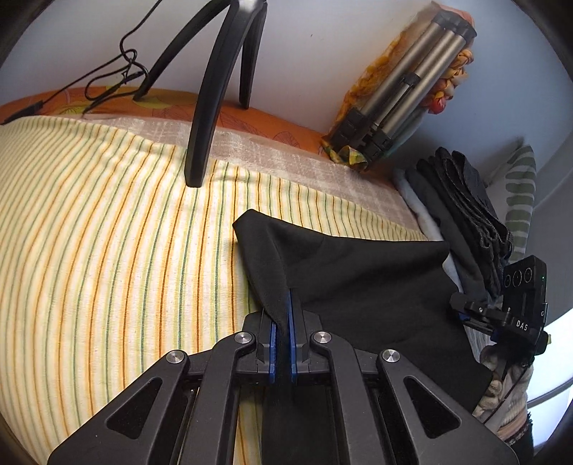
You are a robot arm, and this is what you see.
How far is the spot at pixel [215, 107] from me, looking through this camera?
116 mm
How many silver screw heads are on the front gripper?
Four screw heads.
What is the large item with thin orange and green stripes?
It is a striped cloth, like a bed sheet, spread out flat.
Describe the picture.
A black gripper reaches over a dark piece of fabric on a striped cloth, with a second black device and a stack of folded dark clothes on the right.
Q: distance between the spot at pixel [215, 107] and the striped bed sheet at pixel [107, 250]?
104 mm
